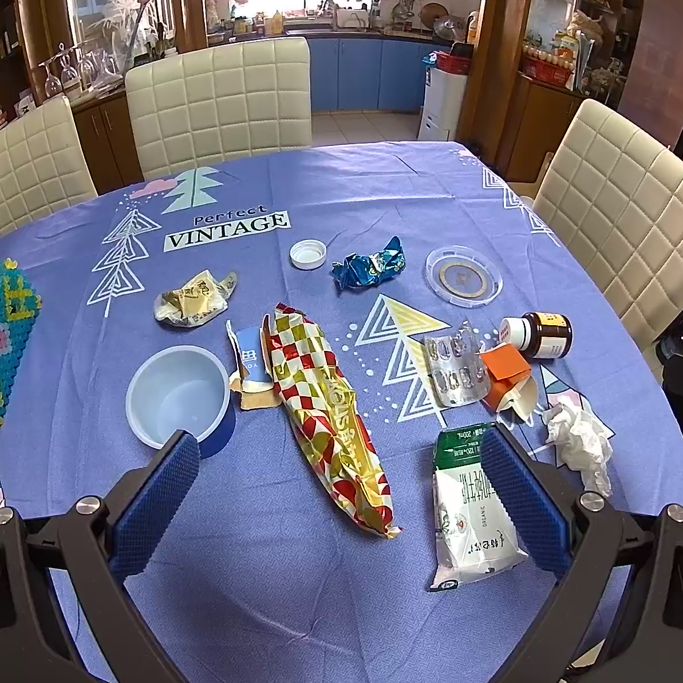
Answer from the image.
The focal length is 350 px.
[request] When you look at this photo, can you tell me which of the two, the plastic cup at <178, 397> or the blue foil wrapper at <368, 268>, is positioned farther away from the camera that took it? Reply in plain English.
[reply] Seen from the camera, of the plastic cup at <178, 397> and the blue foil wrapper at <368, 268> the further one is the blue foil wrapper.
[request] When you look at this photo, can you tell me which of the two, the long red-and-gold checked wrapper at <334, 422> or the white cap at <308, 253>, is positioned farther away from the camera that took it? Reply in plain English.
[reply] Seen from the camera, of the long red-and-gold checked wrapper at <334, 422> and the white cap at <308, 253> the further one is the white cap.
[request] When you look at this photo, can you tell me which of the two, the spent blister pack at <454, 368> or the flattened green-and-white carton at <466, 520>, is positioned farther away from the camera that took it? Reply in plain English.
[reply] Seen from the camera, of the spent blister pack at <454, 368> and the flattened green-and-white carton at <466, 520> the further one is the spent blister pack.
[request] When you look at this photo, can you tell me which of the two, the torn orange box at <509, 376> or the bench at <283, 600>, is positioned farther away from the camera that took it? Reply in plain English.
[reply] Seen from the camera, of the torn orange box at <509, 376> and the bench at <283, 600> the further one is the torn orange box.
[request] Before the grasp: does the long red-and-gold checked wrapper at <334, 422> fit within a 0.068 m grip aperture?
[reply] Yes.
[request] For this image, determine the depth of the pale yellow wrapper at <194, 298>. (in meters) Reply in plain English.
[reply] The z-distance from the camera to the pale yellow wrapper at <194, 298> is 0.332 m.
